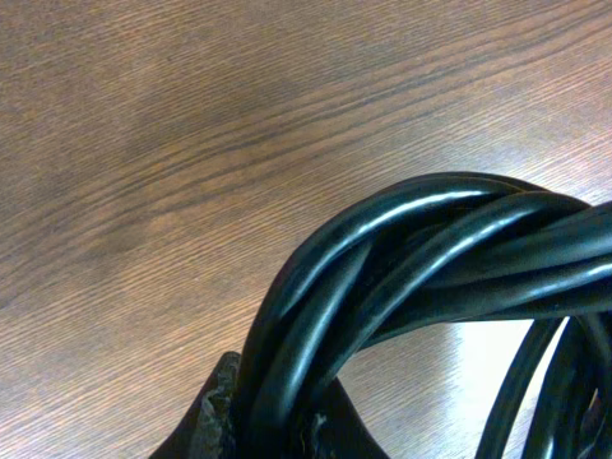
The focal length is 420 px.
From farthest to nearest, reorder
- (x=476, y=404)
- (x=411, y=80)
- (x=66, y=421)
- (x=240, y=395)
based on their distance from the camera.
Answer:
(x=476, y=404)
(x=411, y=80)
(x=66, y=421)
(x=240, y=395)

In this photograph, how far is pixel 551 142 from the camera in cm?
29.8

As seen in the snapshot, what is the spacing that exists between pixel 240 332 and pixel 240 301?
18 millimetres

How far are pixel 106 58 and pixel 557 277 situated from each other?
23.2 cm

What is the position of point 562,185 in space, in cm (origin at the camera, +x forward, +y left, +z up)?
(30.2, -18.2, 3.1)

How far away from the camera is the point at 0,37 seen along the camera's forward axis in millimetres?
203

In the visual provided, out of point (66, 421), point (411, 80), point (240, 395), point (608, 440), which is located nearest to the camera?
point (240, 395)

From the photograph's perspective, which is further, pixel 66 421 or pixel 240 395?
pixel 66 421

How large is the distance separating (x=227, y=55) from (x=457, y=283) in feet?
0.667

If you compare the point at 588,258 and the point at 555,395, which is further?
the point at 555,395

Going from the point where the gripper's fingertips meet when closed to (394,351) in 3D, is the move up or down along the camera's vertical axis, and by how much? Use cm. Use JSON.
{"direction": "down", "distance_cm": 4.6}

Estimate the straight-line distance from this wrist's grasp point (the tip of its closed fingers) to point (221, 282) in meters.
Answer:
0.152

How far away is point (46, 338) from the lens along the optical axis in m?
0.216

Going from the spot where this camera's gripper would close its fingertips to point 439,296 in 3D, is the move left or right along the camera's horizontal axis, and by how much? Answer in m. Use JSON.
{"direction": "right", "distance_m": 0.032}

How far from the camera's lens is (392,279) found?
3.16 inches

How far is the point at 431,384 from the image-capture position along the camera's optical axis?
0.283 m

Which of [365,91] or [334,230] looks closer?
[334,230]

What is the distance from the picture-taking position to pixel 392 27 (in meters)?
0.261

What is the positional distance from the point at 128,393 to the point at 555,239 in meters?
0.230

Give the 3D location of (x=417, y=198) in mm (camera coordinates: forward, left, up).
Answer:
(83, -22, 6)

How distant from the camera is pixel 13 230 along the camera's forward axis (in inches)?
8.24

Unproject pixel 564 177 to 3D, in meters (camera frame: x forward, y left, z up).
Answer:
(0.302, -0.183, 0.037)

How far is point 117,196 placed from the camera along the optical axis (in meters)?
0.223

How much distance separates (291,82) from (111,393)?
0.207m

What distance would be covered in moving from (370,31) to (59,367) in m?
0.268

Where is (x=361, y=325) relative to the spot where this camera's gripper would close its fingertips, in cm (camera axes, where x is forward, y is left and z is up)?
(-1.5, -1.7, 1.5)

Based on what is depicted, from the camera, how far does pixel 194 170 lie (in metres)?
0.233
